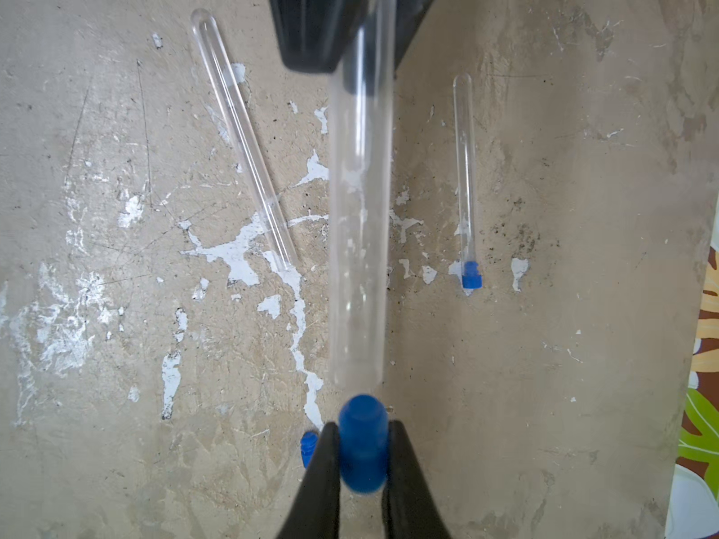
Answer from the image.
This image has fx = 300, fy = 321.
Input: Straight-line distance, the capped tube near (466, 177) to the stopper near (362, 448)? I need it in cm. Answer in JSON.
Output: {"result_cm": 22.8}
Input: From the camera, how far is the capped tube near (466, 177)? I need it in cm. Answer in JSON.
Output: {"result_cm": 25.5}
Input: If you measured from the camera, would point (6, 16) or the stopper near (362, 448) be closer? Answer in JSON.
Output: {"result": "stopper near (362, 448)"}
Input: Estimate the camera's range to point (169, 439). I need it in cm. Answer in JSON.
Output: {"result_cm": 20.1}
Input: Determine the distance from point (601, 491) to point (6, 16). I need it in cm. Answer in JSON.
Output: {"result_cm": 64.2}
Input: Is point (272, 288) less than 13 cm from the camera? Answer in JSON.
Output: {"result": false}
